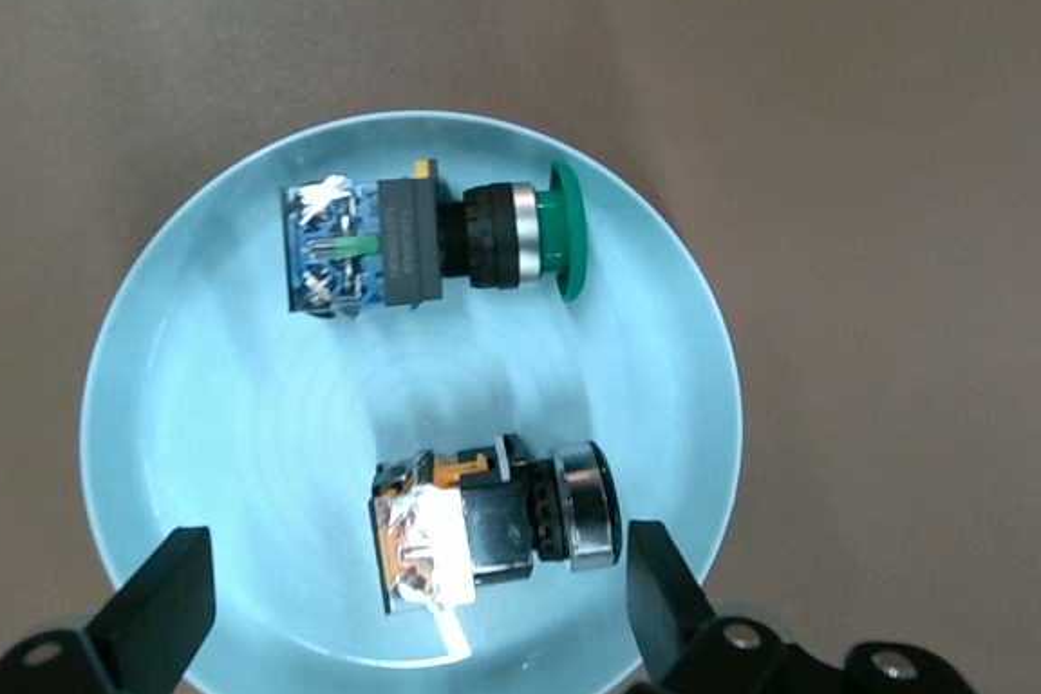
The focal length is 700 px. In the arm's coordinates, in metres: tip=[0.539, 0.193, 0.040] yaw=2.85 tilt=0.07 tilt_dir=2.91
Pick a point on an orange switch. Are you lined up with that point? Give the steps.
Orange switch: at (488, 530)
Going straight down, the gripper lands at: (424, 502)
Offset right in the picture ≈ 0.017 m
Offset up in the picture ≈ -0.008 m
Picture right, in the arm's axes = (cos(yaw), sin(yaw)) = (cos(2.85), sin(2.85)) = (-0.958, 0.287)
Picture up, in the arm's axes = (-sin(yaw), cos(yaw)) = (-0.287, -0.958)
Move = offset right * picture right + offset up * picture up = 0.017 * (-0.958, 0.287) + (-0.008) * (-0.287, -0.958) = (-0.014, 0.013) m
Target = tip + move = (0.539, 0.193) + (-0.014, 0.013) = (0.525, 0.206) m
Distance to move = sqrt((-0.014)^2 + 0.013^2) = 0.019 m
Lined up (within 0.02 m)? 0.019 < 0.02, so yes
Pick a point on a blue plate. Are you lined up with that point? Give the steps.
Blue plate: at (156, 429)
Going straight down, the gripper lands at: (424, 502)
Offset right in the picture ≈ -0.077 m
Offset up in the picture ≈ 0.016 m
Picture right, in the arm's axes = (cos(yaw), sin(yaw)) = (cos(2.85), sin(2.85)) = (-0.958, 0.287)
Picture up, in the arm's axes = (-sin(yaw), cos(yaw)) = (-0.287, -0.958)
Move = offset right * picture right + offset up * picture up = -0.077 * (-0.958, 0.287) + 0.016 * (-0.287, -0.958) = (0.069, -0.037) m
Target = tip + move = (0.539, 0.193) + (0.069, -0.037) = (0.608, 0.156) m
Distance to move = sqrt(0.069^2 + (-0.037)^2) = 0.078 m
Lined up (within 0.02 m)? 0.078 >= 0.02, so no
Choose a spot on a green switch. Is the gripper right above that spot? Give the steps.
Green switch: at (427, 243)
Going straight down, the gripper lands at: (424, 502)
Offset right in the picture ≈ 0.004 m
Offset up in the picture ≈ 0.068 m
Picture right, in the arm's axes = (cos(yaw), sin(yaw)) = (cos(2.85), sin(2.85)) = (-0.958, 0.287)
Picture up, in the arm's axes = (-sin(yaw), cos(yaw)) = (-0.287, -0.958)
Move = offset right * picture right + offset up * picture up = 0.004 * (-0.958, 0.287) + 0.068 * (-0.287, -0.958) = (-0.023, -0.064) m
Target = tip + move = (0.539, 0.193) + (-0.023, -0.064) = (0.516, 0.129) m
Distance to move = sqrt((-0.023)^2 + (-0.064)^2) = 0.068 m
Lined up (within 0.02 m)? 0.068 >= 0.02, so no
